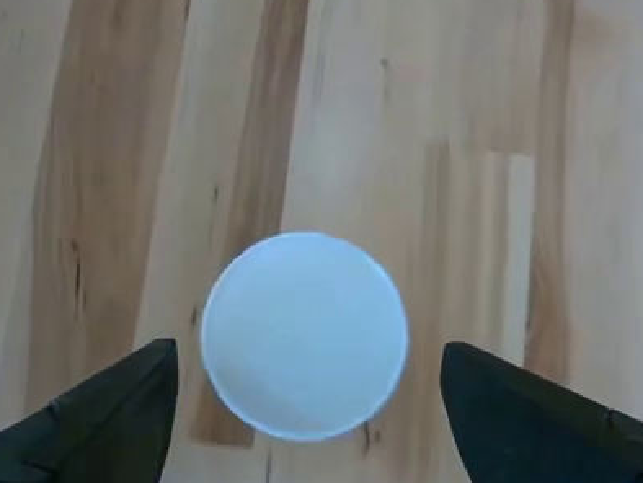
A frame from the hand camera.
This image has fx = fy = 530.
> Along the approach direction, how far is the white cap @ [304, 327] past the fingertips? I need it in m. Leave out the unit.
0.006
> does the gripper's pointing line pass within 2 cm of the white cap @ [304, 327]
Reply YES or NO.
YES
